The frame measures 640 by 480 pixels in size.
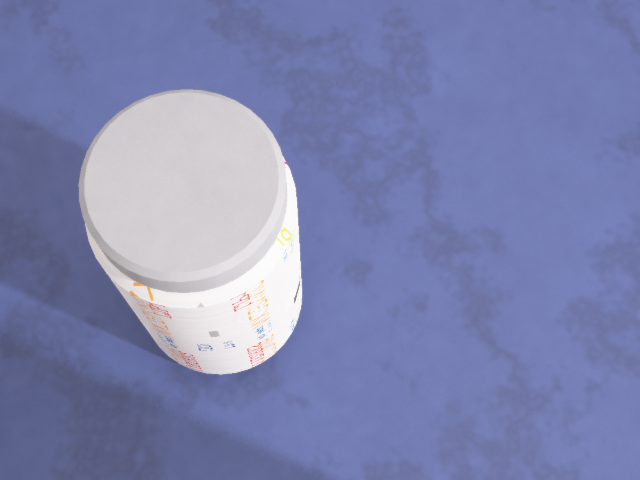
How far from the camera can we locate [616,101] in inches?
16.10

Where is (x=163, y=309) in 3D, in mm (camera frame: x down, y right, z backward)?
(20, -45, -277)

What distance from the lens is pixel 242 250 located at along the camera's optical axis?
25.7 cm

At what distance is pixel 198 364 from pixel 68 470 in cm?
6.5

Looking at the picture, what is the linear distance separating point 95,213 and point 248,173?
0.043 meters

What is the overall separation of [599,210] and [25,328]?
0.234 meters

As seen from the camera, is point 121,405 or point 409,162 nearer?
point 121,405

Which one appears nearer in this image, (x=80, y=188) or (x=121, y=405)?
(x=80, y=188)

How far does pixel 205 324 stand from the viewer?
0.291m

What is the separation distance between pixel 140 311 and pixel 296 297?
0.215ft

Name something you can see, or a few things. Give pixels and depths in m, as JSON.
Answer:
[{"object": "jar", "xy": [197, 227], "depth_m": 0.259}]

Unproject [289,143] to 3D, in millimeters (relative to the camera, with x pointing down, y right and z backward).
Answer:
(-40, -13, -402)

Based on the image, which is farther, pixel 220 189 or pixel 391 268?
pixel 391 268

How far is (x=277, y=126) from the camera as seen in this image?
1.328 ft

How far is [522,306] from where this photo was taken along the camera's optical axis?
0.380m

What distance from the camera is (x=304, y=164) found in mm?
399

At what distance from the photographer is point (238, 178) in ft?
0.865

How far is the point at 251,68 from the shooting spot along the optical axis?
1.357 ft
